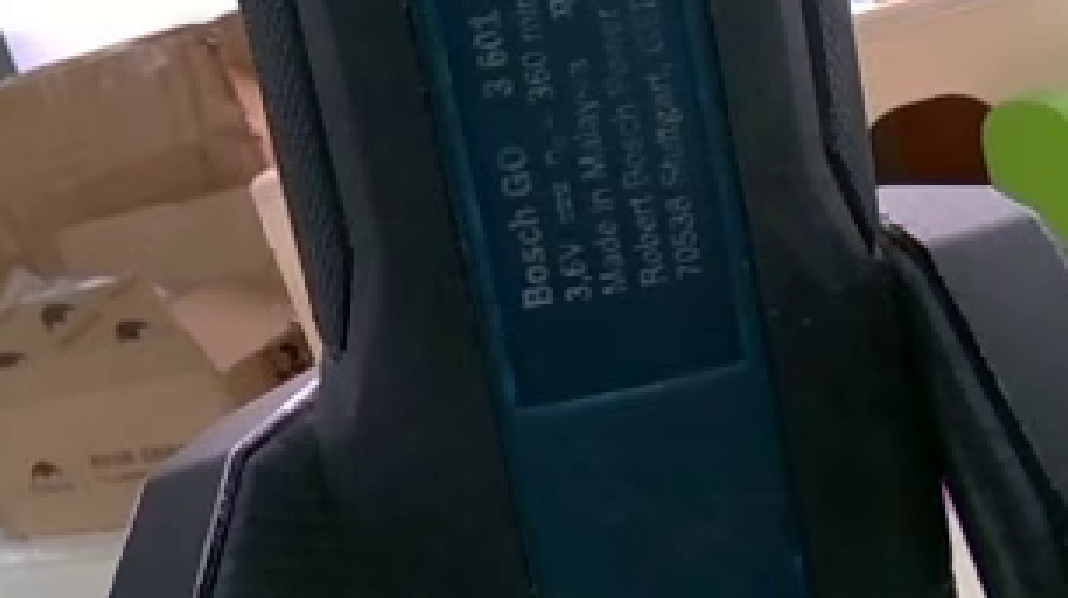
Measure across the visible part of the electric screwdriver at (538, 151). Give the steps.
True size ≈ 3.1 cm
Endpoints: (293, 201), (856, 88)
Size in the image = sqrt((856 - 293)^2 + (201 - 88)^2) = 574 px
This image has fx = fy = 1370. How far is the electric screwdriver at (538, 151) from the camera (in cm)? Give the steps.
Distance from the camera = focal length * true size / size in the image = 1370 * 3.1 / 574 = 7.4 cm
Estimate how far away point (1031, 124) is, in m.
0.40
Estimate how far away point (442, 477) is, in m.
0.08
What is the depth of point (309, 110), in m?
0.07
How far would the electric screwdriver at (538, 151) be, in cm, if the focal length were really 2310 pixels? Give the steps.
Distance from the camera = focal length * true size / size in the image = 2310 * 3.1 / 574 = 12.5 cm
